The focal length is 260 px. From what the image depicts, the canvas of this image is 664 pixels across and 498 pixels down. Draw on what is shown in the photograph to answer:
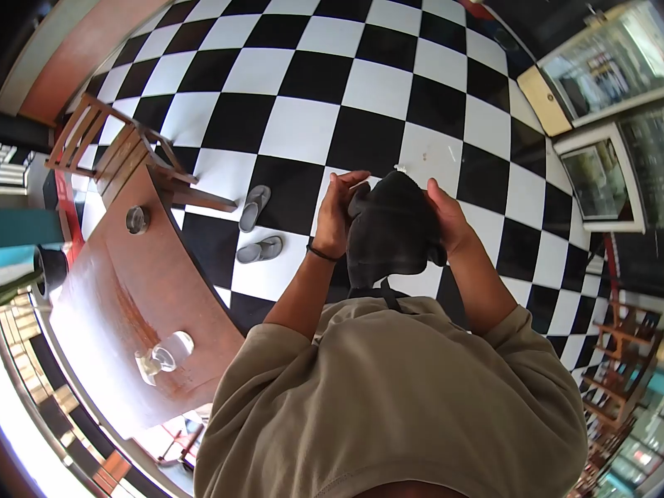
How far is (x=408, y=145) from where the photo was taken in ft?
4.47

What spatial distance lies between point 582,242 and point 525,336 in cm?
230.7

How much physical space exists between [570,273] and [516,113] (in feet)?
4.73

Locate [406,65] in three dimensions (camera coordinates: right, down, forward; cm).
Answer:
(46.4, -120.6, 130.2)

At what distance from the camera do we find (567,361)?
1.50 meters

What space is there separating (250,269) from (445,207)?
1.25 m

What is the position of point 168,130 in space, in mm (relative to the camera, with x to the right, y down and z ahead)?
(-1112, -785, 1324)

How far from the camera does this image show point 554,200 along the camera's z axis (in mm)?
1419

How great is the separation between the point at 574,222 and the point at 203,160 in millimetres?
2888

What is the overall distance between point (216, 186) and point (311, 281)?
4.068 ft

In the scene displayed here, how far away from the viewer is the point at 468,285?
1.110 feet

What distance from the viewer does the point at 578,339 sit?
4.940 feet

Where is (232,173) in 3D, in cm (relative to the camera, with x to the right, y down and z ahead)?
(-58.0, -43.2, 136.3)

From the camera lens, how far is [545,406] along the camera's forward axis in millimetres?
143

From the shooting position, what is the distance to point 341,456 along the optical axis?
0.15 meters

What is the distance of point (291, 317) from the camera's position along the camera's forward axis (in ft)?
1.23

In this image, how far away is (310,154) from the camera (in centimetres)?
135.3

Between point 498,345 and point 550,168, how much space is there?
1999mm
